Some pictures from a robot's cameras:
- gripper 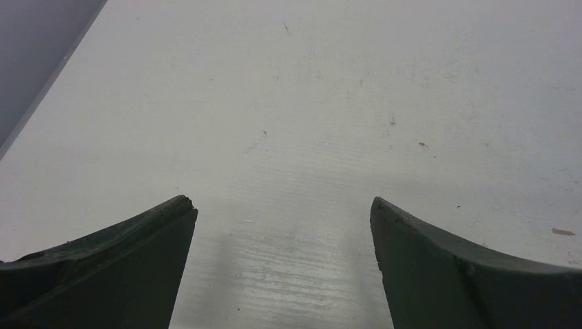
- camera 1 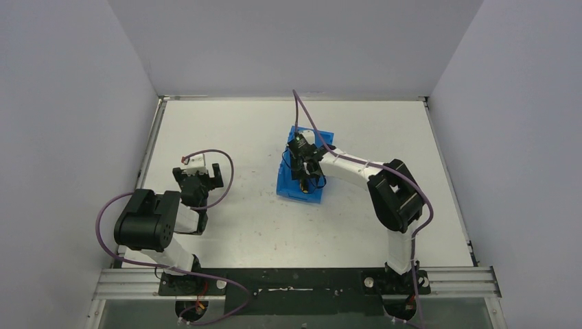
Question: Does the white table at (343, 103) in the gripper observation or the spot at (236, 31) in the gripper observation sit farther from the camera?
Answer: The spot at (236, 31) in the gripper observation is further.

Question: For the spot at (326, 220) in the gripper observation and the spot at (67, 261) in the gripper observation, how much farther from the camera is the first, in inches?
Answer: Around 5.0 inches, I think.

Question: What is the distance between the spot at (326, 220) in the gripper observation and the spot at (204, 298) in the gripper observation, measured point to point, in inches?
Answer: Around 3.5 inches, point to point.

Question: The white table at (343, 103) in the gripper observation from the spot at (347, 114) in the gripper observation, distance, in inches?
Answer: Best guess: 0.5 inches.

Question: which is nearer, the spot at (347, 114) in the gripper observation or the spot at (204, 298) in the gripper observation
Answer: The spot at (204, 298) in the gripper observation is closer to the camera.

